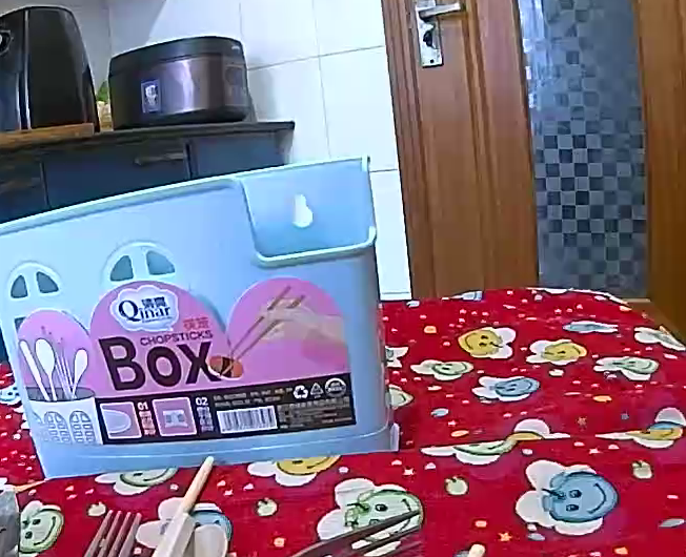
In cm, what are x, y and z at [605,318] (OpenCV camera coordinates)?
(18.9, 2.5, 44.1)

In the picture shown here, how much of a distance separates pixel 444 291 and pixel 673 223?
55.5cm

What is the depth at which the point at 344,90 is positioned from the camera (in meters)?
1.51

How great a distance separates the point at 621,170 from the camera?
1.31 meters

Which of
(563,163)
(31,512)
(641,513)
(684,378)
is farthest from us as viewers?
(563,163)

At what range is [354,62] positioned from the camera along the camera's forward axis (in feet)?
4.87

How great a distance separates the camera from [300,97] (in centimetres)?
155.0

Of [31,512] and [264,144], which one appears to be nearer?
[31,512]

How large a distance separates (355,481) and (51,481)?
0.496 feet

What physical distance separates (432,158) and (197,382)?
1.24m

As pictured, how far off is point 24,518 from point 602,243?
52.73 inches

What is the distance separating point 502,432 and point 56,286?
22.2 cm

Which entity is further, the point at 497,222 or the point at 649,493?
the point at 497,222

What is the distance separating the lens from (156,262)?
26.8cm

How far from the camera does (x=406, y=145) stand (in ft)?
4.79

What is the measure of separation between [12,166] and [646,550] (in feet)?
2.89

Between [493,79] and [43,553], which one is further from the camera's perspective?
[493,79]

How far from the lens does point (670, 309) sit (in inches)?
52.07

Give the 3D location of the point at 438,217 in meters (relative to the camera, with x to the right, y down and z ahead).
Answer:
(0.215, -0.143, 1.468)

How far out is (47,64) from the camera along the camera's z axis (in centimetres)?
107.2

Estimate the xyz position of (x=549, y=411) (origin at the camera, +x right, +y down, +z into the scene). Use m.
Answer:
(0.102, 0.064, 0.303)

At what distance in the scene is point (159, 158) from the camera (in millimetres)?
1127

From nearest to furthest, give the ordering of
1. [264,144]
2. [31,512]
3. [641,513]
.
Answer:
[641,513] < [31,512] < [264,144]
